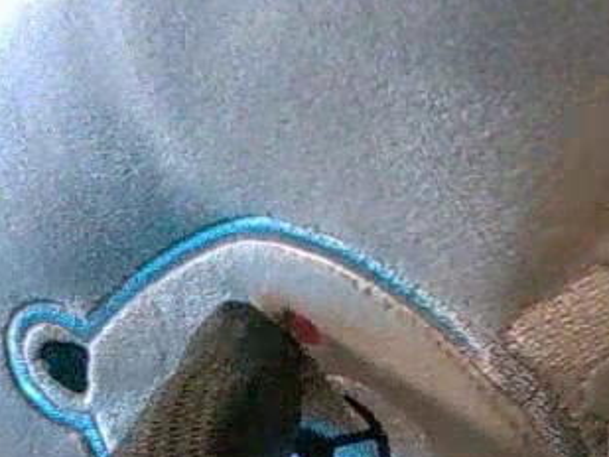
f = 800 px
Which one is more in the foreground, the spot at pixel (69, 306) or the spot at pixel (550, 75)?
the spot at pixel (550, 75)
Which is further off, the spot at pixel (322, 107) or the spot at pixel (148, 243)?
the spot at pixel (148, 243)
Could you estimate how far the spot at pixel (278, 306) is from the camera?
9.9 centimetres
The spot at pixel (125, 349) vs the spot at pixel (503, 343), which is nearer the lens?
the spot at pixel (503, 343)
